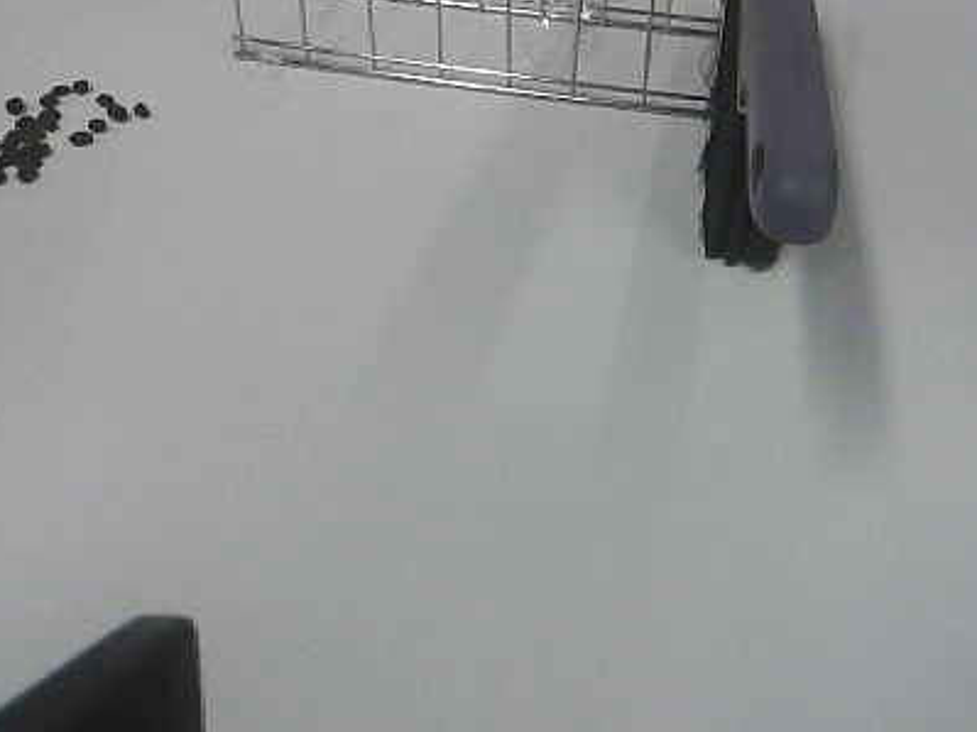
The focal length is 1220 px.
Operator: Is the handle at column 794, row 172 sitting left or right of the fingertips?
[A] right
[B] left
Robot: A
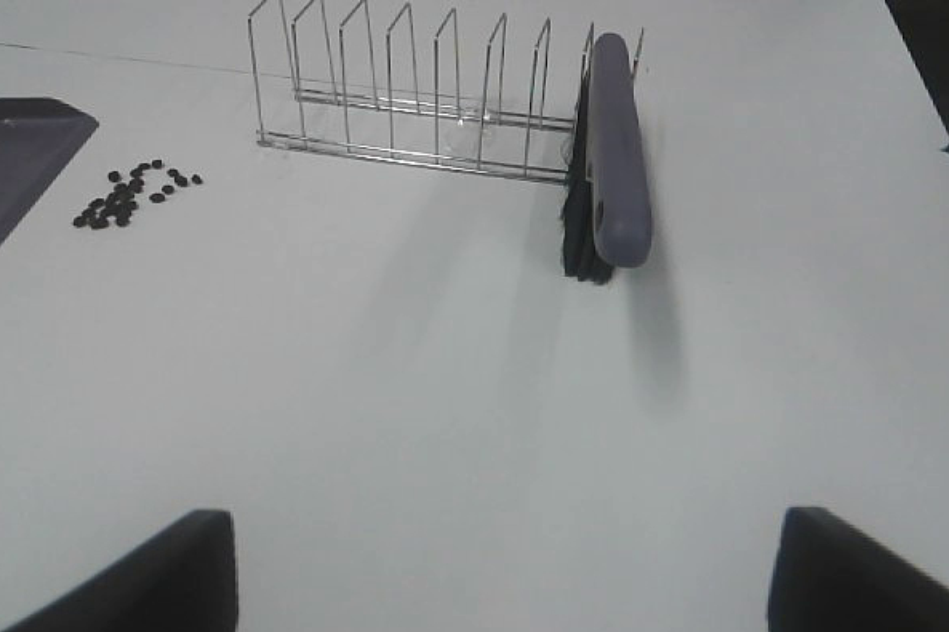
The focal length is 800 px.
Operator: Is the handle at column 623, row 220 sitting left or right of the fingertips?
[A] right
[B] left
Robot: A
